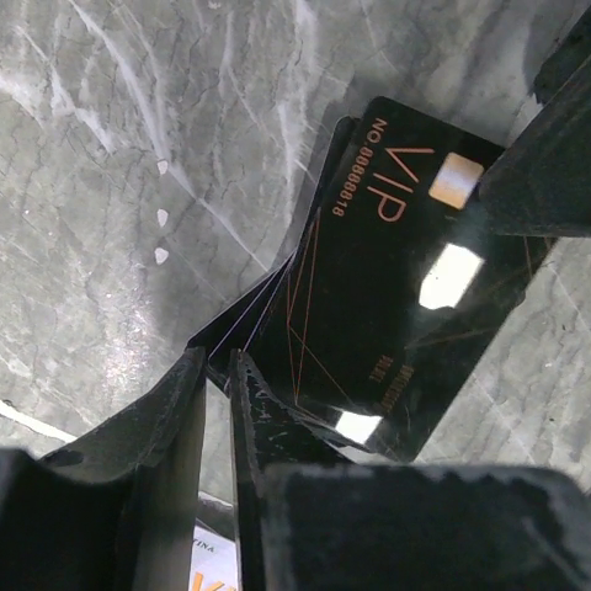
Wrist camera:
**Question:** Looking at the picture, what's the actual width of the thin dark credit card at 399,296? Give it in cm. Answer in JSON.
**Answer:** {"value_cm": 5.7}

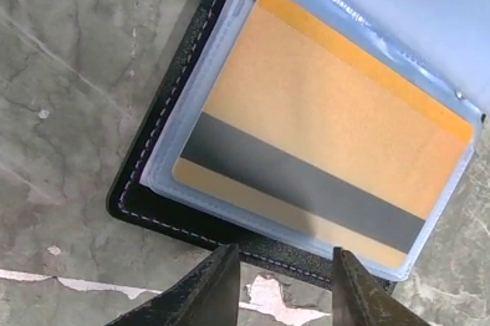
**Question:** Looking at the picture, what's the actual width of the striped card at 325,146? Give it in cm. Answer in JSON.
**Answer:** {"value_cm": 5.4}

